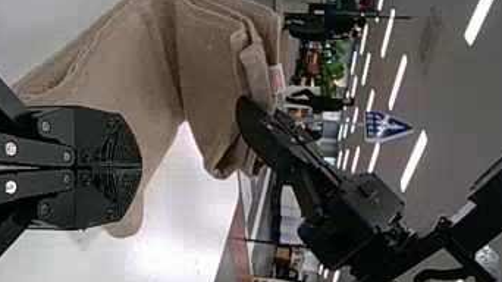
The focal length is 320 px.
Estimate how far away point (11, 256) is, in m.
0.23
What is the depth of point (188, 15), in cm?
28.1
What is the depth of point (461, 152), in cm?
372.0
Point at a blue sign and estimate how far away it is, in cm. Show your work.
Position in the image: (385, 128)
Endpoints: (366, 127), (411, 127)
Apparent size = 411 − 366 = 45 px
True size ≈ 47.8 cm
Distance from the camera = focal length × true size / apparent size = 320 × 47.8 / 45 = 339.9 cm
